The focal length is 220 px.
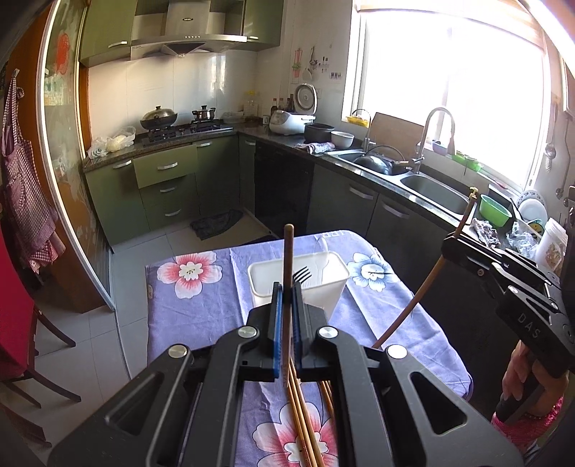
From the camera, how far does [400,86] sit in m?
1.103

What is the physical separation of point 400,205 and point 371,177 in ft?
0.618

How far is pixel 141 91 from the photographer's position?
1.324 m

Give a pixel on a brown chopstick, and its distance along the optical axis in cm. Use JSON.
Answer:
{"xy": [287, 258], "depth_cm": 13.4}

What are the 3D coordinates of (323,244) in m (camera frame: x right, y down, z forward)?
(0.106, 0.027, 0.618)

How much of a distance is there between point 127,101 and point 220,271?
192.5 centimetres

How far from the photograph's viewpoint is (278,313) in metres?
0.093

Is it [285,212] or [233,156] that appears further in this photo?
[233,156]

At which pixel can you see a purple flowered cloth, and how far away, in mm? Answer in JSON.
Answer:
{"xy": [201, 305], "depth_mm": 426}

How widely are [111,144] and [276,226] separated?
58.14 inches

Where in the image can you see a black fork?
[301, 274]

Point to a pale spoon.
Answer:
(321,248)

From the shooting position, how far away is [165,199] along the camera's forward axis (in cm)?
154.7

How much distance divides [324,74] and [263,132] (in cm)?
70.4

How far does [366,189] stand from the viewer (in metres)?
0.907

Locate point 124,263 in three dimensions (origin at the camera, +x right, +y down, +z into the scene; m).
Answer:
(-1.278, 0.221, 1.404)

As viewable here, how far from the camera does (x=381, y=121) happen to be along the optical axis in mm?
1230

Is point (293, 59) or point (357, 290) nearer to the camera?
point (357, 290)

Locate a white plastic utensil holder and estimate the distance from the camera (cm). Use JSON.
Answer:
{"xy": [330, 291], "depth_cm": 31.1}

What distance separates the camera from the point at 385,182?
0.861 meters

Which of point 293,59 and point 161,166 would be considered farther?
point 293,59

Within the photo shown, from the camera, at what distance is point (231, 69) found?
173.5 cm

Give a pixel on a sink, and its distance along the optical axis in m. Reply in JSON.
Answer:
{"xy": [431, 188], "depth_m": 0.990}
